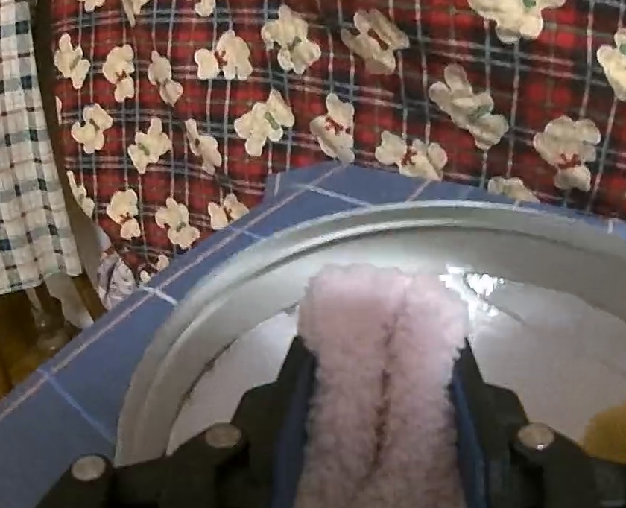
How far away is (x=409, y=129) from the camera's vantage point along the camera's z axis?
0.427 metres

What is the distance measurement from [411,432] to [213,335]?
13.1cm

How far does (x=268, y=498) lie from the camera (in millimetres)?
68

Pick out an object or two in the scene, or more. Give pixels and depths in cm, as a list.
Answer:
- metal bowl (185,323): 18.8 cm
- fluffy pink cloth (382,398): 10.1 cm
- white basin (155,368): 16.9 cm

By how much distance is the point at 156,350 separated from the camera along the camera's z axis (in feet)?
0.571

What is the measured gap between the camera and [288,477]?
81 millimetres

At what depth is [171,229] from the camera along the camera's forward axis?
0.653 m

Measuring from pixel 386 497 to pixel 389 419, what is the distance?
18mm

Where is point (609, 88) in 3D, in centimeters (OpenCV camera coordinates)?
(22.9, -13.1, 28.4)

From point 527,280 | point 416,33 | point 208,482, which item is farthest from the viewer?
point 416,33

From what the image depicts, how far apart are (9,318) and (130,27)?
2.330ft

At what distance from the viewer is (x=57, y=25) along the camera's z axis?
547 mm

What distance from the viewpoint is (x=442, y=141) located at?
1.357ft

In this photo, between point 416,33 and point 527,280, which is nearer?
point 527,280

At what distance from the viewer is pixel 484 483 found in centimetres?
6.7

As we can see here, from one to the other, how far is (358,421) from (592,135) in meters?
0.339

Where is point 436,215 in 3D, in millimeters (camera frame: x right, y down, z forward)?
(71, -22, 256)

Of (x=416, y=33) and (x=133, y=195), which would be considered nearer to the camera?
(x=416, y=33)
